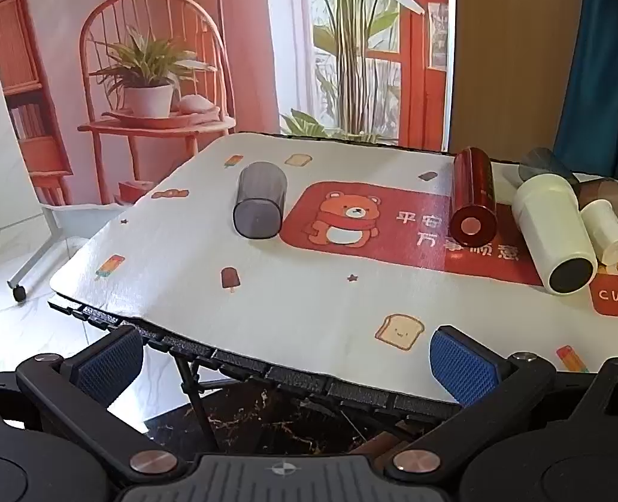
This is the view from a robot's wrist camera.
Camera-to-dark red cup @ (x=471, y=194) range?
54 centimeters
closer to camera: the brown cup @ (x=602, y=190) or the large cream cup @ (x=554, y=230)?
The large cream cup
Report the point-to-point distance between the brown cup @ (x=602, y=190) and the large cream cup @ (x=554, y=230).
16 centimeters
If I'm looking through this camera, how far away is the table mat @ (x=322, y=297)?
48 centimeters
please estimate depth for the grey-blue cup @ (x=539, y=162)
60 centimeters
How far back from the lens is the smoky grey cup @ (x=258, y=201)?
54 centimeters
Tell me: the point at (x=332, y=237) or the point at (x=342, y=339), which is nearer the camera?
The point at (x=342, y=339)
